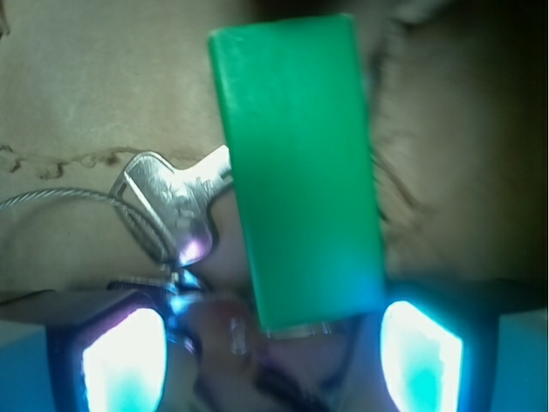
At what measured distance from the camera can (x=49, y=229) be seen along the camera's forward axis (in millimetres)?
67

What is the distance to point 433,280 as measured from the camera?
2.98 inches

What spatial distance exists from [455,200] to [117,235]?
8.9cm

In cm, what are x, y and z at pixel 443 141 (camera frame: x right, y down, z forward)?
(4.8, -1.8, 7.3)

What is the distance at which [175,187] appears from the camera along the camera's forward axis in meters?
0.069

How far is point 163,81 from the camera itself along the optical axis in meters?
0.067

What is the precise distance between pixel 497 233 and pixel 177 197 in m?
0.089

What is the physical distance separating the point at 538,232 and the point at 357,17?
0.081 metres

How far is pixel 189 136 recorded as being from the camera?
0.225ft

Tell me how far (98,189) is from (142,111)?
22 mm

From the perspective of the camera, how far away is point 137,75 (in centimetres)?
6.6

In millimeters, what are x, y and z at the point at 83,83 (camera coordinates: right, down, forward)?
(-43, -31, 65)

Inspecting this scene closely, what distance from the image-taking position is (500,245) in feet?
0.250

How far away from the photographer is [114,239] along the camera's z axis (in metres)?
0.069

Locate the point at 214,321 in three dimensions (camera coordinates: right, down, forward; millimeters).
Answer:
(-12, 28, 72)

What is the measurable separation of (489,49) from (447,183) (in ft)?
0.133

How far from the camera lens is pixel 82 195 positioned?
0.067 m
